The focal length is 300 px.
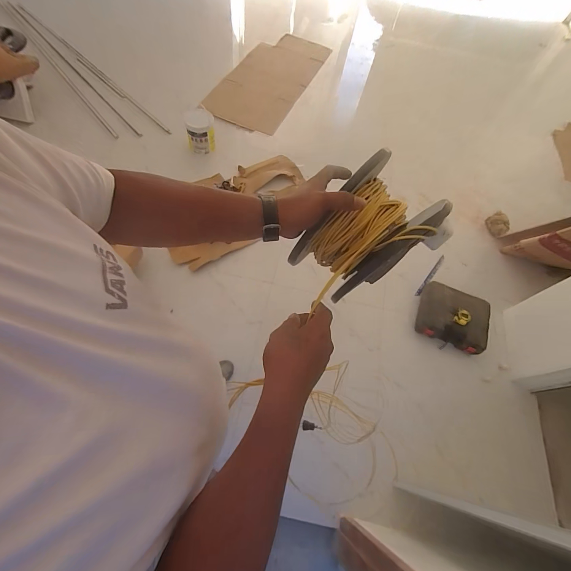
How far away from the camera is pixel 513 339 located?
162.4 centimetres

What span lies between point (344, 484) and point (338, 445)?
14.4 cm

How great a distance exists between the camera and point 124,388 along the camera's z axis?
24.5 centimetres

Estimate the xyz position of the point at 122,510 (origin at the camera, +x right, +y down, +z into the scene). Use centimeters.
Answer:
(-11.4, 15.7, 21.0)

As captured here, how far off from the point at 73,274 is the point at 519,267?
7.979ft

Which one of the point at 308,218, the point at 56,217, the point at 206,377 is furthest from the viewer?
the point at 308,218

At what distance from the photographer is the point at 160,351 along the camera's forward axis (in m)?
0.306

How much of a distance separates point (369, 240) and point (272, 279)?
119.8cm

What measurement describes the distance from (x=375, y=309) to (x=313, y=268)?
0.395 meters

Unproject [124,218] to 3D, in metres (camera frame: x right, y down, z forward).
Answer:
(-0.216, -0.090, 0.403)

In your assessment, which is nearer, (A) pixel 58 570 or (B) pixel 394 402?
(A) pixel 58 570

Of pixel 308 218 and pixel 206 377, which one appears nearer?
pixel 206 377

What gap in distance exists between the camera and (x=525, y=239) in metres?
1.881

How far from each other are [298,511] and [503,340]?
138.8 centimetres

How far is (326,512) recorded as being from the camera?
1.199 m

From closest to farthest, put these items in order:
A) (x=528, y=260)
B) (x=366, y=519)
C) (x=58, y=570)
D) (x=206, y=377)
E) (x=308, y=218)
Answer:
(x=58, y=570)
(x=206, y=377)
(x=308, y=218)
(x=366, y=519)
(x=528, y=260)

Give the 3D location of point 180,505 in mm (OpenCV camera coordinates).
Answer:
(-99, 208, 285)

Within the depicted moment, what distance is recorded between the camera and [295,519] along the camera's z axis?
1196 mm

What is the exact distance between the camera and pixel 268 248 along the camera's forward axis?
170.0cm

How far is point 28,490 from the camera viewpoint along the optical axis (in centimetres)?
16.0

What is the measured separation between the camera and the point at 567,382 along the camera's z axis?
1384 millimetres

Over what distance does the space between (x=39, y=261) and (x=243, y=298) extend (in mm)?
1386

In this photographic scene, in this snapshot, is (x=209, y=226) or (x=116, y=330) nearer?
(x=116, y=330)
